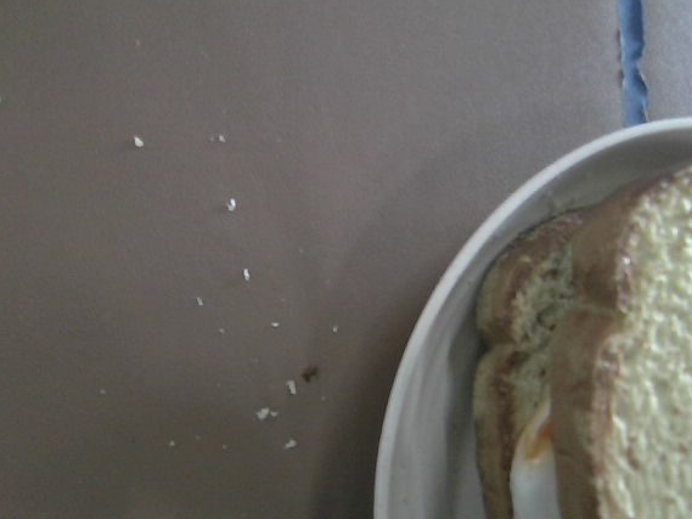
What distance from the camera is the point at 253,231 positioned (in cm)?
15.5

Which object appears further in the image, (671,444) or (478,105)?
(478,105)

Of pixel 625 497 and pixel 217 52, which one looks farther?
pixel 217 52

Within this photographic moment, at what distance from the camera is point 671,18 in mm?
185

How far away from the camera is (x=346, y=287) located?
16.0 centimetres

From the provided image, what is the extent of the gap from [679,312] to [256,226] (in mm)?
105

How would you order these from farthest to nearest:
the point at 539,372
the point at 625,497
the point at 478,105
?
the point at 478,105 → the point at 539,372 → the point at 625,497

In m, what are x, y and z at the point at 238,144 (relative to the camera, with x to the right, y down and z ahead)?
(-0.029, -0.031, 0.155)

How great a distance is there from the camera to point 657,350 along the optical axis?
119 mm

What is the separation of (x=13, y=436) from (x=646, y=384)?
149 millimetres

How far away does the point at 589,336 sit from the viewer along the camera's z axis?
0.125 meters

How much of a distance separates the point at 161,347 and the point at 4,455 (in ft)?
0.149

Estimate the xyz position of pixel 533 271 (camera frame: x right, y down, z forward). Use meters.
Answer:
(0.047, 0.003, 0.142)

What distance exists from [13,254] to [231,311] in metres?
0.055

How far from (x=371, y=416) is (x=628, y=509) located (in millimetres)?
69

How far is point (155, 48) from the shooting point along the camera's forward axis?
0.494ft

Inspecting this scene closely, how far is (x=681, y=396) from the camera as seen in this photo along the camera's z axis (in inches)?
4.70

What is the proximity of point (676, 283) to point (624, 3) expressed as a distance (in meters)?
0.107

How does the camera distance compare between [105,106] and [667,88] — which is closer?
[105,106]

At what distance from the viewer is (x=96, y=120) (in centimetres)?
14.7

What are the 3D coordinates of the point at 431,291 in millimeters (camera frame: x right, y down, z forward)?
(25, 9, 165)

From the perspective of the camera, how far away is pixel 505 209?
6.32 inches

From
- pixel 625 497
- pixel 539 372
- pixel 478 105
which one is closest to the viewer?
pixel 625 497
